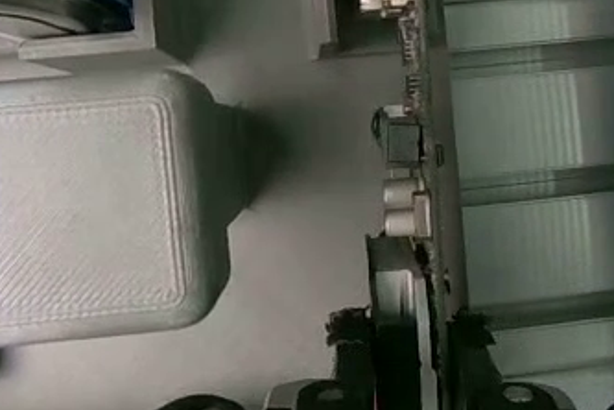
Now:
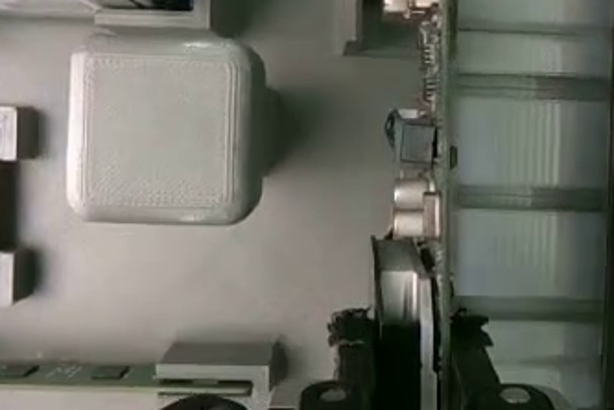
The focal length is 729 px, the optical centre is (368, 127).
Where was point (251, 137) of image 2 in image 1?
[207, 197]
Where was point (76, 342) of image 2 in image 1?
out of view
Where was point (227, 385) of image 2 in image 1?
out of view
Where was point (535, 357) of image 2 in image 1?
[579, 358]
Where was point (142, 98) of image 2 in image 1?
[42, 167]
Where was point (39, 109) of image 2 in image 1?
out of view
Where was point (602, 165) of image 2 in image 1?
out of view
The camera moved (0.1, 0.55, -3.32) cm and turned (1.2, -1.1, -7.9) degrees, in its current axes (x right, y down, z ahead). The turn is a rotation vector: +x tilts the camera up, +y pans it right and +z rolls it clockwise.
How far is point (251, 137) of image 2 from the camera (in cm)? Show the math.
In image 1: (207, 197)
Lens distortion: small
Corrected for the turn = (207, 197) rotated by (-1.2, 1.1, 7.9) degrees = (212, 190)
Disparity in y = 190 - 137 = 53 px
Pixels from centre = 190 - 127 = 63 px
Depth = (focal length * move down - pixels from centre * move ahead) / disparity = (729 * 0.55 - 63 * (-3.32)) / 53 = (400.95 - (-209.16)) / 53 = 610.11 / 53 = 11.5 cm
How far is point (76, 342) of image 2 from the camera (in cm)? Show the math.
In image 1: out of view, so can't triangulate
Depth by eye ≈ 24.7 cm
